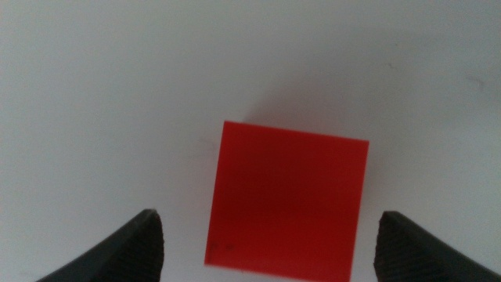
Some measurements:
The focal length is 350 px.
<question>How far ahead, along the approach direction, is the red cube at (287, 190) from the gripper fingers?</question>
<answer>24mm</answer>
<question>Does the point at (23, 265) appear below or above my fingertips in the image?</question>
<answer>below</answer>
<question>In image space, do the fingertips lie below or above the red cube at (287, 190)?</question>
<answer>below</answer>
